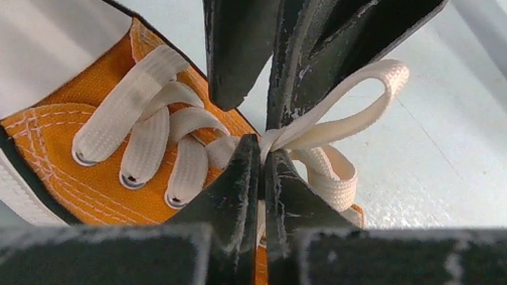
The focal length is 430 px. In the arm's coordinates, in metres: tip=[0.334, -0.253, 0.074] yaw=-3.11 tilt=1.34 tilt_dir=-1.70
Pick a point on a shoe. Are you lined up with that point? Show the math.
Shoe: at (91, 134)
Spot straight below the gripper: (263, 147)
Offset right in the image ≈ -0.054 m
Offset up in the image ≈ -0.001 m
Image right, in the arm's axes = (cos(yaw), sin(yaw)) = (cos(-3.11), sin(-3.11)) = (-1.000, -0.032)
Image up, in the arm's axes = (-sin(yaw), cos(yaw)) = (0.032, -1.000)
Move = offset right × image right + offset up × image up = -0.054 × (-1.000, -0.032) + (-0.001) × (0.032, -1.000) = (0.054, 0.003) m
Goal = tip + move = (0.334, -0.253) + (0.054, 0.003) = (0.388, -0.250) m
Distance to move = √(0.054² + 0.003²) = 0.054 m
Lined up (within 0.02 m)? 0.054 ≥ 0.02, so no
